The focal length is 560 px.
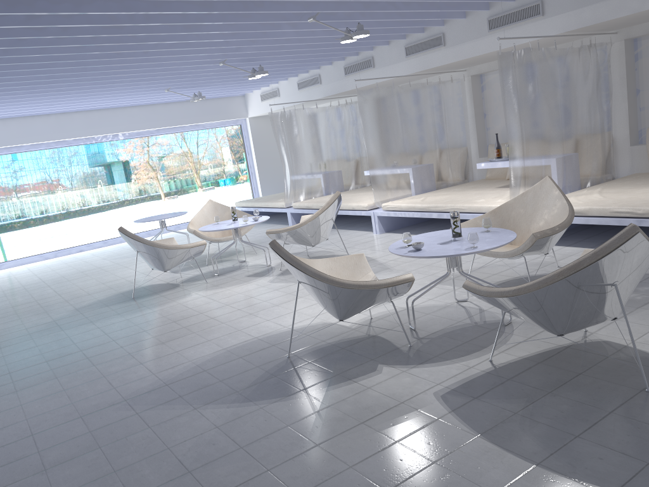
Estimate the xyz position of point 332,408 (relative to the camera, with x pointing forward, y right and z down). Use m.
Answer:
(2.80, 0.04, 0.82)

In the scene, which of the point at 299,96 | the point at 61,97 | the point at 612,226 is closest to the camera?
the point at 612,226

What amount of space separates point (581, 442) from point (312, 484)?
3.50ft

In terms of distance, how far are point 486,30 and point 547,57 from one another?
113cm

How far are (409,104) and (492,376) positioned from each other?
531 centimetres

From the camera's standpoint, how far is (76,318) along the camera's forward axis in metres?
5.42

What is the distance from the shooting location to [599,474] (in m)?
2.00

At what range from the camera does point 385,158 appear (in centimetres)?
738

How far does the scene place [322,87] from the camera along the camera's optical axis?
30.6 feet

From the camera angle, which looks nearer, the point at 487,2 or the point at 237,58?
the point at 487,2

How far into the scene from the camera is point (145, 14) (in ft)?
15.1

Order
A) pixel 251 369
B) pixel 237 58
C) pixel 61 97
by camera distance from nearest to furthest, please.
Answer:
pixel 251 369 < pixel 237 58 < pixel 61 97

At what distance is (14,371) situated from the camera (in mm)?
4115

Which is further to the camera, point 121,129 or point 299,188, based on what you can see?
point 121,129

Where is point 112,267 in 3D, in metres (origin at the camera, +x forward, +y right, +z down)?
(7.97, -3.01, 0.35)

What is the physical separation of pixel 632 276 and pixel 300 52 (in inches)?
229

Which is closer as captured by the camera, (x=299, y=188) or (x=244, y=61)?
(x=244, y=61)

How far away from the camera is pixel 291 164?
915 centimetres

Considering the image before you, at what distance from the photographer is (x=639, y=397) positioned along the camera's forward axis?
2461mm

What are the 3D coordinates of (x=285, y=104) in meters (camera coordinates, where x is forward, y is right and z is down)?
(10.41, -0.72, -2.57)

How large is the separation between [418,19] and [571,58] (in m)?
1.85

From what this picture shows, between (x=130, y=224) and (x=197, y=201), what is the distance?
1618mm

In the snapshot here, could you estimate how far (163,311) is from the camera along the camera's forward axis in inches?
203
